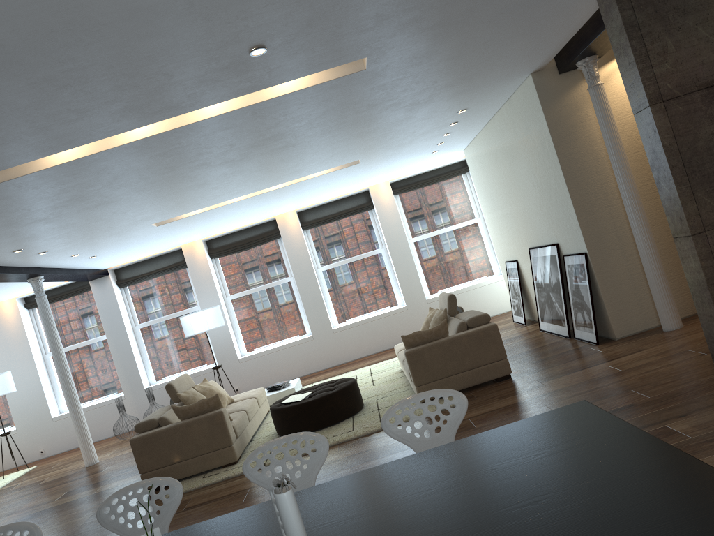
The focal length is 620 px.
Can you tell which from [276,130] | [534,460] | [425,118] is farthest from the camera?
[425,118]

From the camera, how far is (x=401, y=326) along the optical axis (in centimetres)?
1157

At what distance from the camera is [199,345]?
1187cm

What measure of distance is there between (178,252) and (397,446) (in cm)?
781

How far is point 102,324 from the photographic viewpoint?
11897mm

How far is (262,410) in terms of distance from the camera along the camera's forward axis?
8.27 meters

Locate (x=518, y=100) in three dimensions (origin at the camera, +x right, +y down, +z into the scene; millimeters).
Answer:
(1894, -1968, 7257)

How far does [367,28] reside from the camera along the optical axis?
404 centimetres

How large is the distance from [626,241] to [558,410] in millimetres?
4740

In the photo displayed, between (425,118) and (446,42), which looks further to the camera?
(425,118)

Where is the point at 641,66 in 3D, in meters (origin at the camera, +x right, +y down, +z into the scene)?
(2.11, -1.49, 4.58)

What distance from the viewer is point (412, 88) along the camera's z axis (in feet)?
18.9

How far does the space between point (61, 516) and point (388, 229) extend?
7.13 m

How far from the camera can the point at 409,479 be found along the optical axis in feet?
7.22

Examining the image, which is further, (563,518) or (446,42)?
(446,42)

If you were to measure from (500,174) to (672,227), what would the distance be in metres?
4.28

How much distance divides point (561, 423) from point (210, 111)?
143 inches

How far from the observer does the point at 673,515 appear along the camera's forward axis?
1425 millimetres

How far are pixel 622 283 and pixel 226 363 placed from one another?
7390 mm

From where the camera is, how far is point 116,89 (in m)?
3.76

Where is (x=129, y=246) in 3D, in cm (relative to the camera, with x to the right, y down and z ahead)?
(-357, -33, 970)

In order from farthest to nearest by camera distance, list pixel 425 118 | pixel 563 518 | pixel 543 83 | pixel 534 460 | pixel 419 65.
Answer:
pixel 425 118 > pixel 543 83 > pixel 419 65 > pixel 534 460 > pixel 563 518

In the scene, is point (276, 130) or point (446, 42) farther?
point (276, 130)
